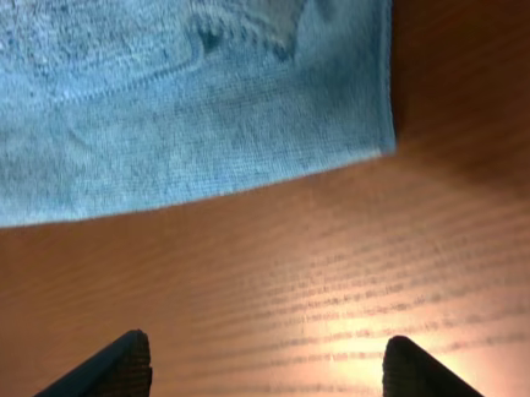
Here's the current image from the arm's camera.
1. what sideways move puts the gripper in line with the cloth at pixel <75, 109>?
88mm to the left, approximately.
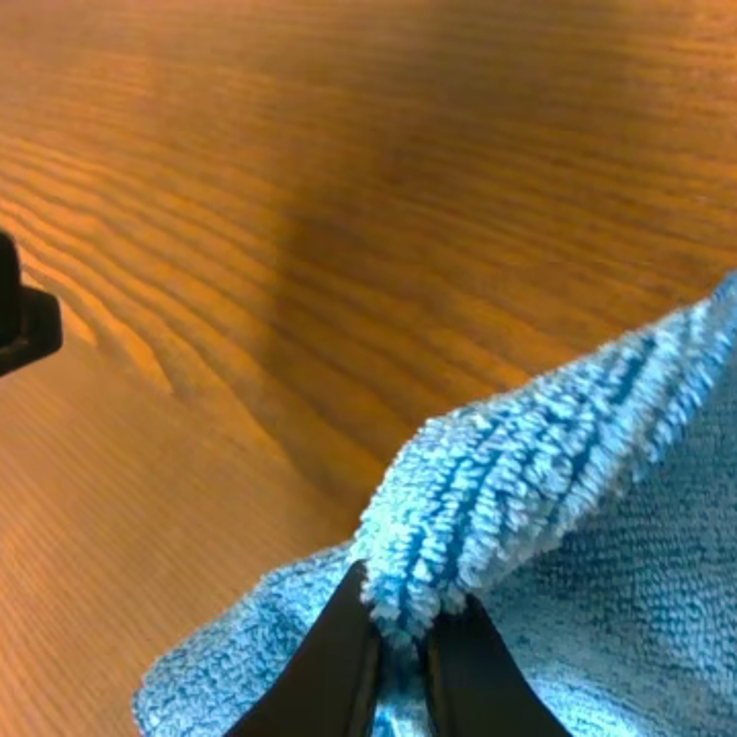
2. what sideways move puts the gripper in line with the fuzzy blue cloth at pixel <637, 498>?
44mm to the right, approximately.
